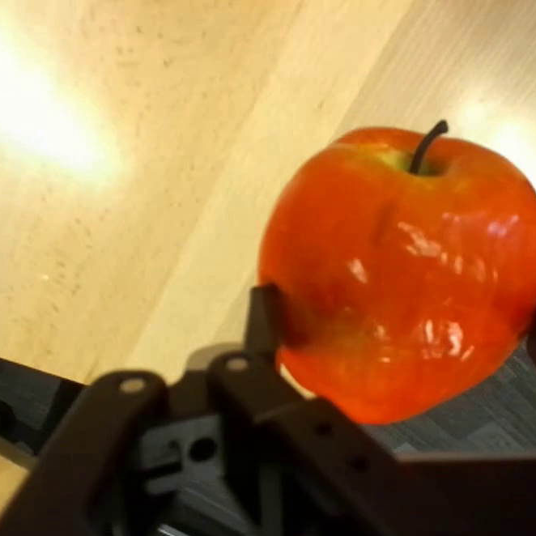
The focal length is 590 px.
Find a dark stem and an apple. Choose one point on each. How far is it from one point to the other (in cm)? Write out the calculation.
Dark stem: pixel (414, 168), depth ≈ 15.7 cm
Apple: pixel (406, 257), depth ≈ 13.9 cm
Offset in the image plane ≈ 2.5 cm
Depth offset = 15.7 - 13.9 = 1.8 cm
Distance = √(offset in the image plane² + depth offset²) = √(2.5² + 1.8²) = 3.1 cm
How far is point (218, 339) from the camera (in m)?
0.383
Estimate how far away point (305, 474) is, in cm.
8.4
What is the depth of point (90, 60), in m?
0.285
